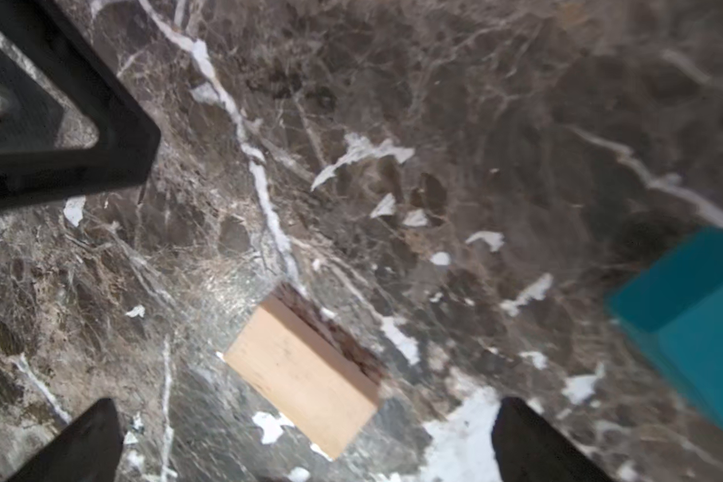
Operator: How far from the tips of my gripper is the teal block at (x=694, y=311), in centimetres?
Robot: 11.4
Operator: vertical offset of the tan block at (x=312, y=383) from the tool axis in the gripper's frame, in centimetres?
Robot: down by 4.1
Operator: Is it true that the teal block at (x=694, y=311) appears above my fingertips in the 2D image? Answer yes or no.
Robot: Yes.
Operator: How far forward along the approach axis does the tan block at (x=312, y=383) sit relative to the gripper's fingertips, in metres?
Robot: 0.045
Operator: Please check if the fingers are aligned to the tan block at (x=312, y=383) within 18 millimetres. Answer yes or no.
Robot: No.
